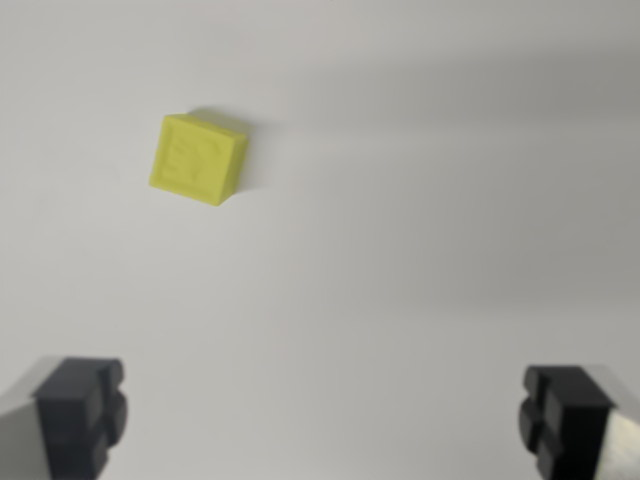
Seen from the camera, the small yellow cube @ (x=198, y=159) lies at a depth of 38.3 centimetres.
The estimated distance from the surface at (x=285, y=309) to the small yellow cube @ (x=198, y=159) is 15.9 centimetres.
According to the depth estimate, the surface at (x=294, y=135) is 42.4 centimetres from the camera.
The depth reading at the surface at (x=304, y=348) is 47.1 centimetres.
